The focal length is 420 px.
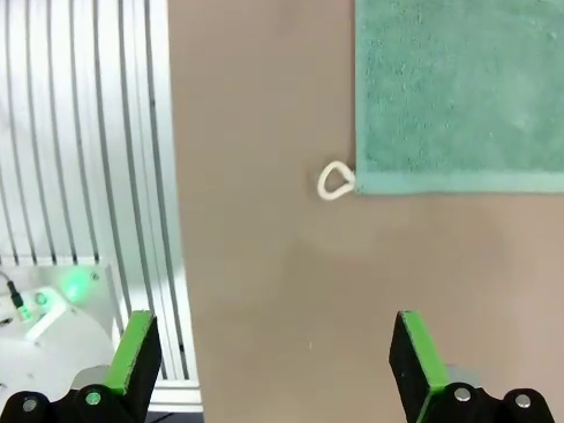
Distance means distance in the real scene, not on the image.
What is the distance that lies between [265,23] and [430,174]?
6.71 inches

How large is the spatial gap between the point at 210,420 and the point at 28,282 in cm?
28.8

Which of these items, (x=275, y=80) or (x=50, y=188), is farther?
(x=50, y=188)

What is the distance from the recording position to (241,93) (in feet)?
0.961

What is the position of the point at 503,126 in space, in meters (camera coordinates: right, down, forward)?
(0.184, -0.070, 0.309)

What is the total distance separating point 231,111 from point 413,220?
0.167 meters

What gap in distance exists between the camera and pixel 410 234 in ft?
1.084

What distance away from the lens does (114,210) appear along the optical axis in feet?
1.490

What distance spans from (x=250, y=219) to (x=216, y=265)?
4.8 centimetres

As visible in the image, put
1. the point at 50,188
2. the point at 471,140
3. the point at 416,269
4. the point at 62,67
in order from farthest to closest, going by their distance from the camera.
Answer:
the point at 50,188
the point at 62,67
the point at 416,269
the point at 471,140

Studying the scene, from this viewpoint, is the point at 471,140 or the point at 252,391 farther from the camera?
the point at 252,391

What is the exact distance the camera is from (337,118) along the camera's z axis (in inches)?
11.89

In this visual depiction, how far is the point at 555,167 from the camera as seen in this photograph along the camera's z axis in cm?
32.1

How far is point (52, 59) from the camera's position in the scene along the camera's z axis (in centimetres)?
40.2

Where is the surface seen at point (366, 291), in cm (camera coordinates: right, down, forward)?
(7.1, 6.7, 34.3)

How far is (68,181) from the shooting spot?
44.1 centimetres

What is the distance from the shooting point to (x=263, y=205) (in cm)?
31.7

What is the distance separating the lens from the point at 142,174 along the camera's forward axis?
44.5 cm

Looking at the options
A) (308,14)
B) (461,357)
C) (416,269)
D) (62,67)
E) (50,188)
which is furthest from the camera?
(50,188)

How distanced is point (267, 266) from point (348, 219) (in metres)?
0.075

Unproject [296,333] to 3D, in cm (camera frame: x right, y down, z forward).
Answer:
(1.3, 10.5, 35.1)

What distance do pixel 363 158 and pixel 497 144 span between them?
0.388ft

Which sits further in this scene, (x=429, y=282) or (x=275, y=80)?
(x=429, y=282)
